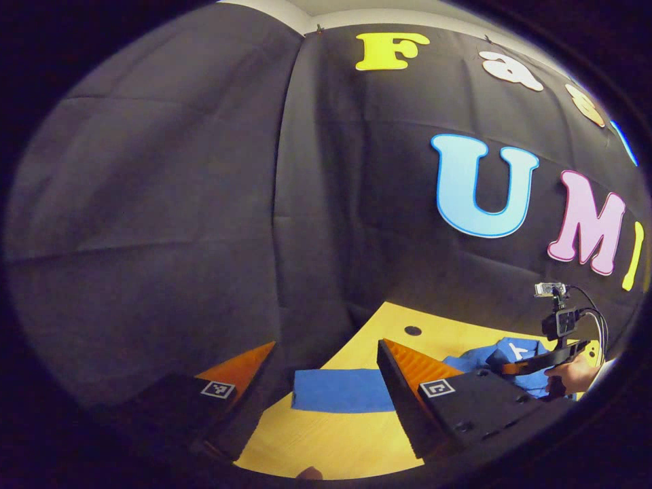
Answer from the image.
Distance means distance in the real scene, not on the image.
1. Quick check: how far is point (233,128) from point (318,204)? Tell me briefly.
Somewhere around 15.2 inches.
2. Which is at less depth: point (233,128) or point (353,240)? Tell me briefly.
The nearer one is point (233,128).
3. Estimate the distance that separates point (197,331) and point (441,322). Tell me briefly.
Straight line: 29.4 inches.
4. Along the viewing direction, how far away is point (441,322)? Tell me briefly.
Roughly 23.5 inches from the viewpoint.
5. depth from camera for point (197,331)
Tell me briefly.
Estimated at 19.4 inches.
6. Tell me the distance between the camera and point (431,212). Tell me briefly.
Somewhere near 22.4 inches.
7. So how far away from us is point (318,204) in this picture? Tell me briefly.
Looks like 27.2 inches.
